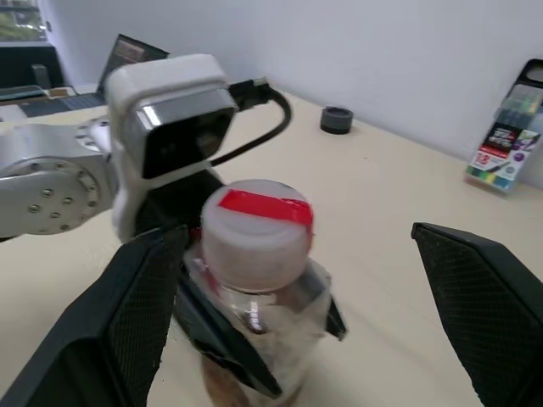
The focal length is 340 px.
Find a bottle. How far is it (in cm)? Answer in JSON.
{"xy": [251, 266], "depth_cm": 10.9}
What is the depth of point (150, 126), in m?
0.123
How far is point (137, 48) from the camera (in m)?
1.012
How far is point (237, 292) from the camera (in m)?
0.119
